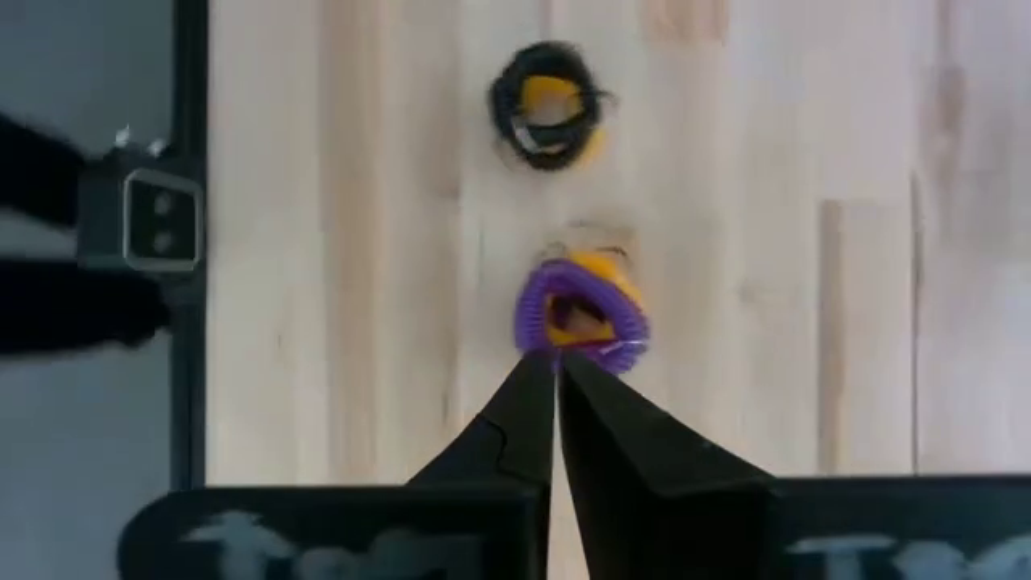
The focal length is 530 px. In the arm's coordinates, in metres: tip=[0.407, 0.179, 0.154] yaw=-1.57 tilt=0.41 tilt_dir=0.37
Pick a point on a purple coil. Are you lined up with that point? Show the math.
Purple coil: at (559, 279)
Spot straight below the gripper: (582, 335)
Offset right in the image ~ -0.010 m
Offset up in the image ~ 0.026 m
Image right, in the arm's axes = (cos(yaw), sin(yaw)) = (cos(-1.57), sin(-1.57)) = (0.001, -1.000)
Image up, in the arm's axes = (-sin(yaw), cos(yaw)) = (1.000, 0.001)
Move = offset right * image right + offset up * image up = -0.010 * (0.001, -1.000) + 0.026 * (1.000, 0.001) = (0.026, 0.010) m
New position = tip + move = (0.407, 0.179) + (0.026, 0.010) = (0.433, 0.189) m
Distance to move = sqrt(0.026**2 + 0.010**2) = 0.028 m
Lined up (within 0.02 m)? 0.028 >= 0.02, so no
